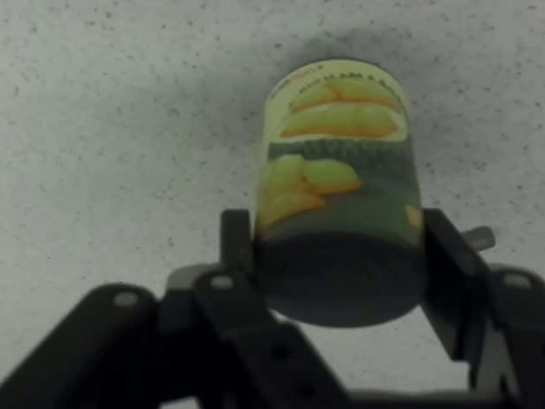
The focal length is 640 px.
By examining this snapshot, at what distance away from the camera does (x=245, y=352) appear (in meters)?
0.10

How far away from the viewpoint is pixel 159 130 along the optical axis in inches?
10.07

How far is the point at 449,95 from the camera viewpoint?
231mm

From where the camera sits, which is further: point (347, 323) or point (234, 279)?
point (347, 323)

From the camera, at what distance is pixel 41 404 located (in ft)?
0.30

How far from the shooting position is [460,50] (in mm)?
217

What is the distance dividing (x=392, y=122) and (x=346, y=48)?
55 millimetres

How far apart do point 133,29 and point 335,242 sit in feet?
0.39

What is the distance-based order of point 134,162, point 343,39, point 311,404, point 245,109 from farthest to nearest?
point 134,162
point 245,109
point 343,39
point 311,404

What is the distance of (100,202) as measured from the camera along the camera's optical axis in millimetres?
293

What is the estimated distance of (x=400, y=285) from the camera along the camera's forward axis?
0.16m

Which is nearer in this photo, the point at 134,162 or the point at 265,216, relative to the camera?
the point at 265,216

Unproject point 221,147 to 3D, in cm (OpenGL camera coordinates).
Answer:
(-2.1, 2.3, -25.9)

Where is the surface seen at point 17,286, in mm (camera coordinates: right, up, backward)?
(-145, -47, -355)

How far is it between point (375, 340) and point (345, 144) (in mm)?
212

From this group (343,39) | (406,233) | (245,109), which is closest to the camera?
(406,233)

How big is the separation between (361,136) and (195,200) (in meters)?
0.13

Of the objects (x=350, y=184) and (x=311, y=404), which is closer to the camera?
(x=311, y=404)

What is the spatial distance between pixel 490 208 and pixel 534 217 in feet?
0.06

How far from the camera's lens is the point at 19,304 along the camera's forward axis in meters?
0.37

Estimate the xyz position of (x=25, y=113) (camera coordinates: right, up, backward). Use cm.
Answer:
(-10.2, 3.8, -25.6)

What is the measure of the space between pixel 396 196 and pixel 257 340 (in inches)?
2.71

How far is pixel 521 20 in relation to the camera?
207 millimetres
